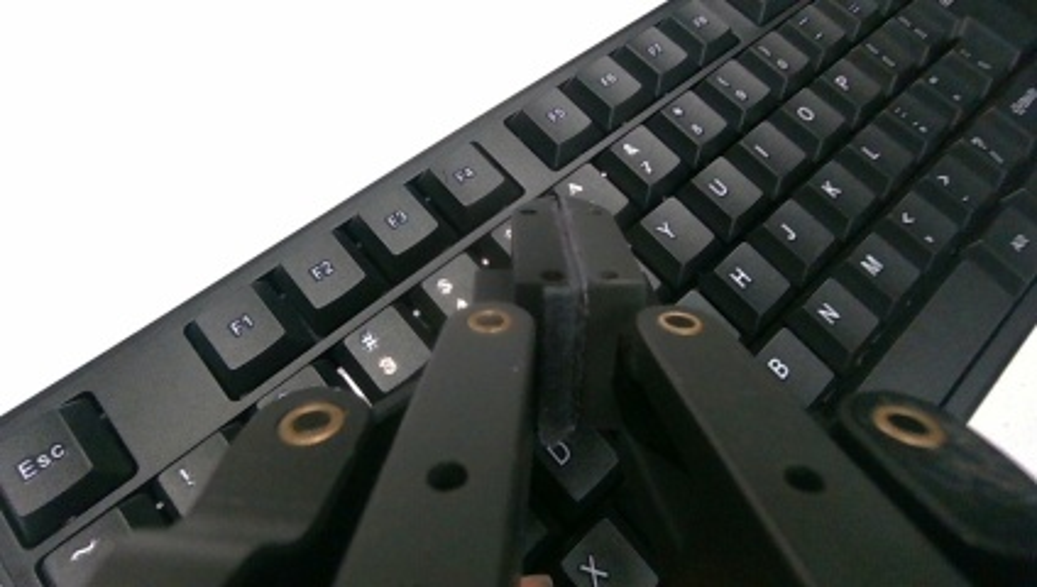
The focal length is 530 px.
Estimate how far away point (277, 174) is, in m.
0.141
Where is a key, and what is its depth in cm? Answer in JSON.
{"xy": [67, 461], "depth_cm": 9.1}
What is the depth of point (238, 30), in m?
0.161
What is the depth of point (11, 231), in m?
0.128
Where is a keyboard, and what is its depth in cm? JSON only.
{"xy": [157, 399], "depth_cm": 9.9}
